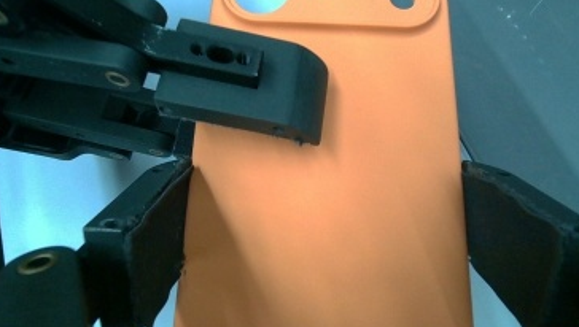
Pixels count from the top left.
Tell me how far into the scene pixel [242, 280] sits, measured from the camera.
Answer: about 7.8 cm
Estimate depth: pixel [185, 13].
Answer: about 20.6 cm
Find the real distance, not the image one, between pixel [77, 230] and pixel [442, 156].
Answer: about 17.4 cm
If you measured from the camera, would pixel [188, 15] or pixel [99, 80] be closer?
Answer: pixel [99, 80]
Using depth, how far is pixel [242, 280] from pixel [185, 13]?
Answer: about 18.2 cm
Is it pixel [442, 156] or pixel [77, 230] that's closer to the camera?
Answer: pixel [442, 156]
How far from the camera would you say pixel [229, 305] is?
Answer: about 7.7 cm
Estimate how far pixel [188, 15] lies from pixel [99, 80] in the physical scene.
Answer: about 15.2 cm
